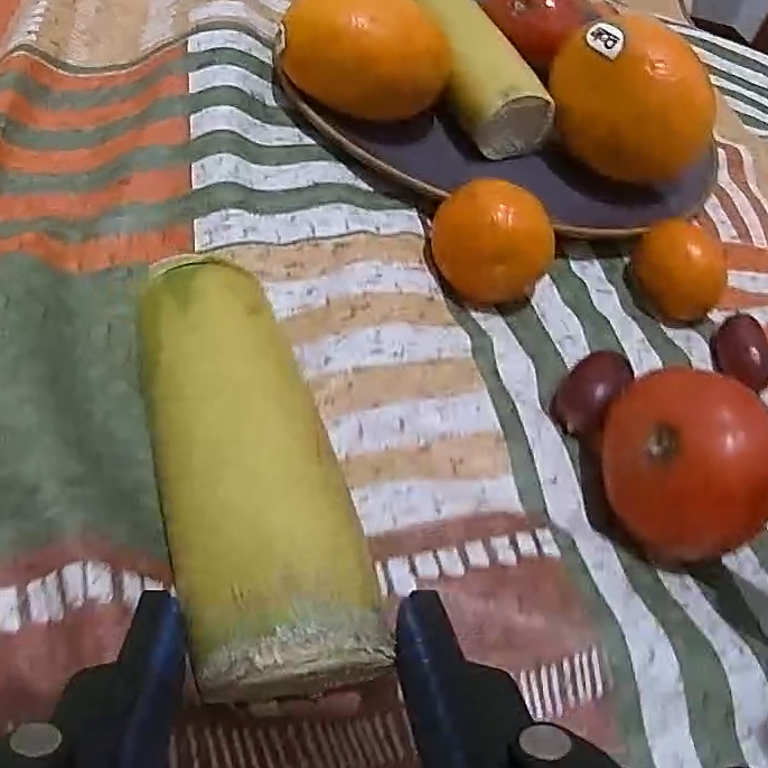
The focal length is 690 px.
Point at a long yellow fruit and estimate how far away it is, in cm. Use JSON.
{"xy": [254, 477], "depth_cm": 12.6}
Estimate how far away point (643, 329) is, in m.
0.202
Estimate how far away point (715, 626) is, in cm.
14.3
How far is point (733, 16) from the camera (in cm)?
159.4
